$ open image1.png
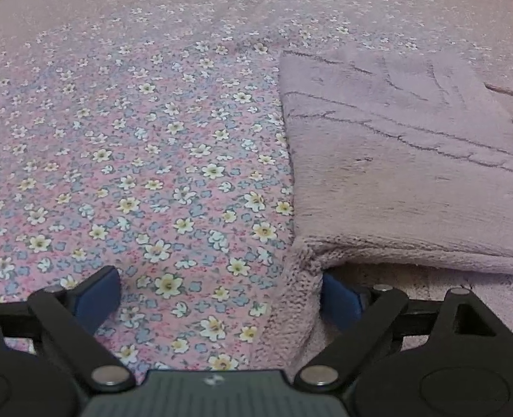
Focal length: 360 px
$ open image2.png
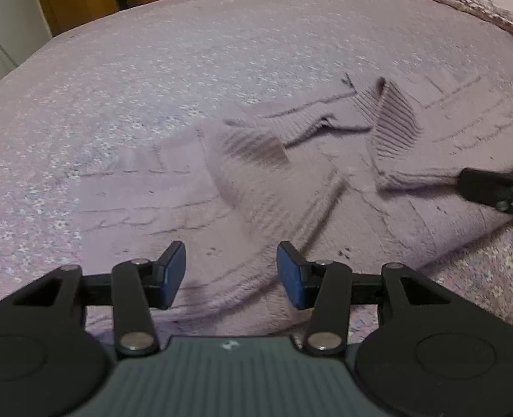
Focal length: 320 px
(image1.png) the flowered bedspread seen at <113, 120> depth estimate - 24.5 centimeters.
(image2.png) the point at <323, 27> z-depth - 57.8 centimeters.
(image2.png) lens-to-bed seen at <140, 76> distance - 52.8 centimeters.
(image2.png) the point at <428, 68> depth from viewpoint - 40.9 centimeters.
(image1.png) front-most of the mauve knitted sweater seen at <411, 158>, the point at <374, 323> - The point at <374, 323>.
